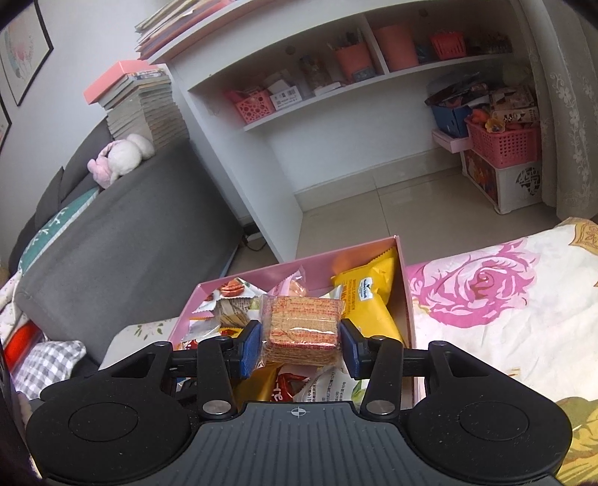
the spot at pixel <403, 154> depth from viewpoint	39.1 inches
the spot at pixel <404, 268> camera range	8.5 inches
the spot at pixel <288, 198> depth value	41.7 inches
the spot at pixel <453, 399> → the spot at pixel <404, 268> length	6.8 inches
camera-to-spot at pixel <333, 392> distance	5.9 inches
distant one of the spot at pixel <71, 177>, the spot at pixel <453, 399>	the spot at pixel <71, 177>
line length the spot at pixel <71, 177> to the spot at pixel <288, 198>	37.4 inches
